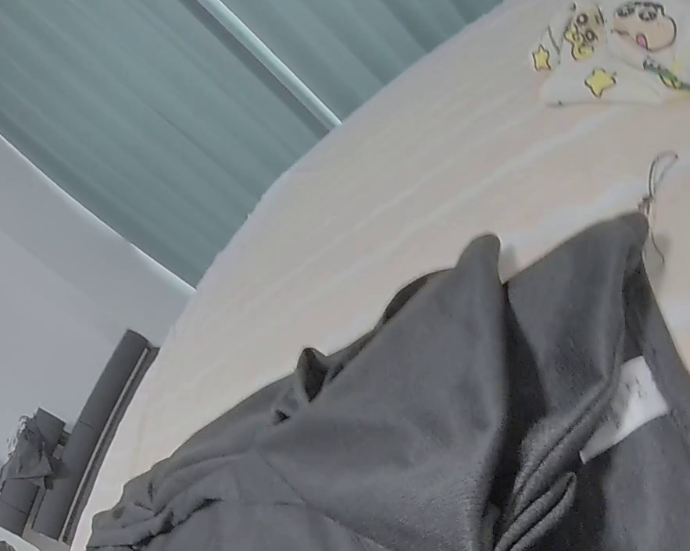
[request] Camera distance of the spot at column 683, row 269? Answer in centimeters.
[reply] 10.5
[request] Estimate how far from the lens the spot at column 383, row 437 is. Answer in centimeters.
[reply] 13.0
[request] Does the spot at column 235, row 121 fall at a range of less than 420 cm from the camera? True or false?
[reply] True.
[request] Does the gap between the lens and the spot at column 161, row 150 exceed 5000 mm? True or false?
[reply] False.
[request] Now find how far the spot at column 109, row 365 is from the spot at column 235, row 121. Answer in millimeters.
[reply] 1437
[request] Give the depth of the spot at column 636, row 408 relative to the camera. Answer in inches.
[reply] 3.4
